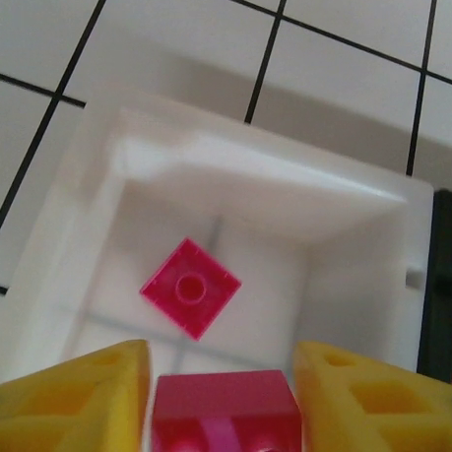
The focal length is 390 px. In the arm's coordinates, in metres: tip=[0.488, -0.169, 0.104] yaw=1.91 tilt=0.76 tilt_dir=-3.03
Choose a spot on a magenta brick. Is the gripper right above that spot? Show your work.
Magenta brick: pixel (222, 408)
Where the gripper would land: (177, 345)
Error right in the picture ≈ 0.000 m
Error up in the picture ≈ -0.009 m
Picture right, in the arm's axes = (cos(yaw), sin(yaw)) = (cos(1.91), sin(1.91)) = (-0.333, 0.943)
Picture up, in the arm's axes = (-sin(yaw), cos(yaw)) = (-0.943, -0.333)
Move = error right * picture right + error up * picture up = 0.000 * (-0.333, 0.943) + (-0.009) * (-0.943, -0.333) = (0.008, 0.003) m
New position = tip + move = (0.488, -0.169) + (0.008, 0.003) = (0.496, -0.166) m
Distance to move = sqrt(0.008^2 + 0.003^2) = 0.009 m
Lined up (within 0.02 m)? 0.009 < 0.02, so yes
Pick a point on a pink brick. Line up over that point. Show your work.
Pink brick: pixel (190, 287)
Where the gripper would land: (177, 345)
Error right in the picture ≈ 0.002 m
Error up in the picture ≈ 0.025 m
Picture right, in the arm's axes = (cos(yaw), sin(yaw)) = (cos(1.91), sin(1.91)) = (-0.333, 0.943)
Picture up, in the arm's axes = (-sin(yaw), cos(yaw)) = (-0.943, -0.333)
Move = error right * picture right + error up * picture up = 0.002 * (-0.333, 0.943) + 0.025 * (-0.943, -0.333) = (-0.024, -0.006) m
New position = tip + move = (0.488, -0.169) + (-0.024, -0.006) = (0.464, -0.175) m
Distance to move = sqrt((-0.024)^2 + (-0.006)^2) = 0.025 m
Lined up before moving (within 0.02 m)? 0.025 >= 0.02, so no
